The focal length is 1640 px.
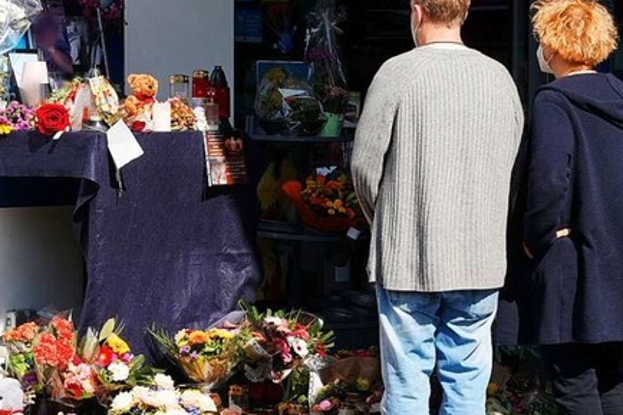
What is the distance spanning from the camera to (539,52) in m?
6.28

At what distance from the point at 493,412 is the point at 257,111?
2.18m

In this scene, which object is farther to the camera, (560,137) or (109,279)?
(109,279)

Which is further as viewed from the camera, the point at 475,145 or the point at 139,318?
the point at 139,318

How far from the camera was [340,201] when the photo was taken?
7.79 m

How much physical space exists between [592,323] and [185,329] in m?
2.37

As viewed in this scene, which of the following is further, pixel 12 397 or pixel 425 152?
pixel 12 397

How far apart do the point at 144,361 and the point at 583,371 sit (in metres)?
2.26

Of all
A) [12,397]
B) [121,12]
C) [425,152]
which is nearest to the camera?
[425,152]

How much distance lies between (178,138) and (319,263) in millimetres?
1010

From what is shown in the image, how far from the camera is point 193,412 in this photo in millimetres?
6780

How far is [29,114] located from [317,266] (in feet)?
5.29

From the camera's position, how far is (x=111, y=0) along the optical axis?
8.36 metres

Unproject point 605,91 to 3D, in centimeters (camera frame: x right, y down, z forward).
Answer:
(107, -42, 598)

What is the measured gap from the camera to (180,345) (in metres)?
7.27

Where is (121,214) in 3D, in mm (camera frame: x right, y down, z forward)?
(-858, 32, 7403)

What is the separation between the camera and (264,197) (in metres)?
8.51

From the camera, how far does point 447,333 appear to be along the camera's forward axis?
19.2 feet

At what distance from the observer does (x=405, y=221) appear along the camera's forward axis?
18.7 feet

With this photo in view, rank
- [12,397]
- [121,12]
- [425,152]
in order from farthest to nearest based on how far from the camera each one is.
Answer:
[121,12], [12,397], [425,152]

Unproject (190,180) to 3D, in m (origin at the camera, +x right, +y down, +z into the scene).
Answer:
(-0.57, -0.13, 7.67)

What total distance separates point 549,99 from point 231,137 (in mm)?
2209

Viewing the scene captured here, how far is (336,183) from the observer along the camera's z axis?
7.88m
